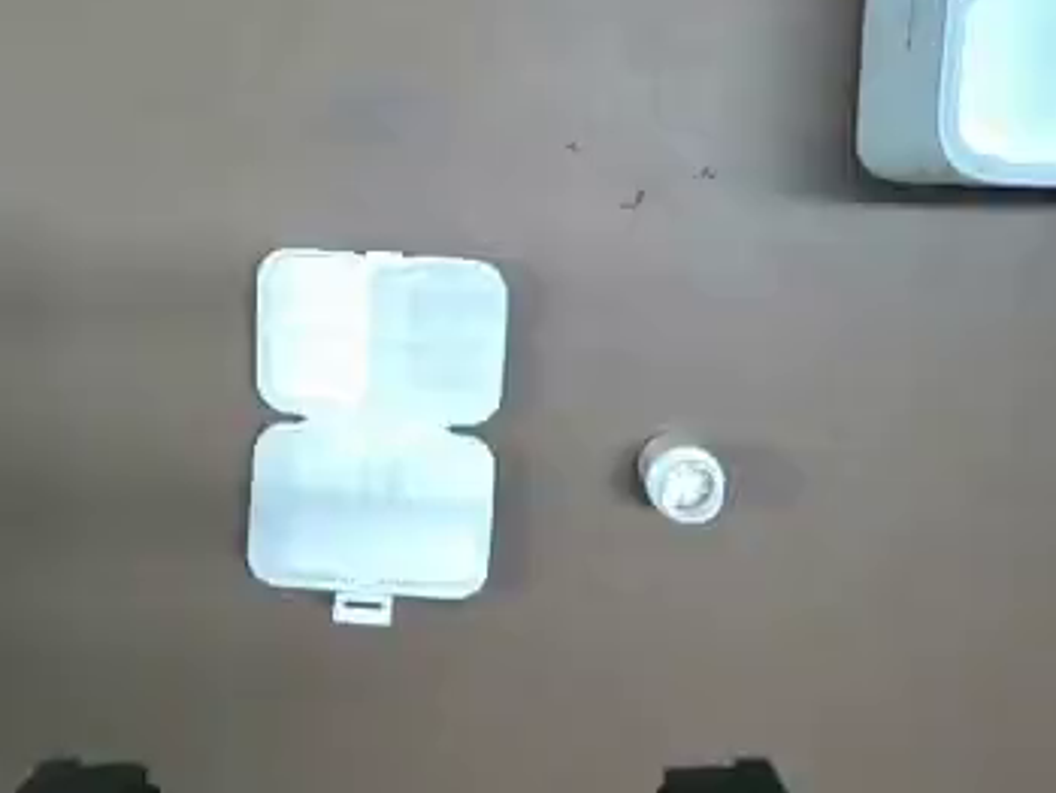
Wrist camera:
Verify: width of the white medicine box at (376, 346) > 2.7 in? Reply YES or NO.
YES.
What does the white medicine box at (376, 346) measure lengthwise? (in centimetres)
About 16.4 cm.
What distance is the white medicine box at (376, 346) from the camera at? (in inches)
About 20.6 in.
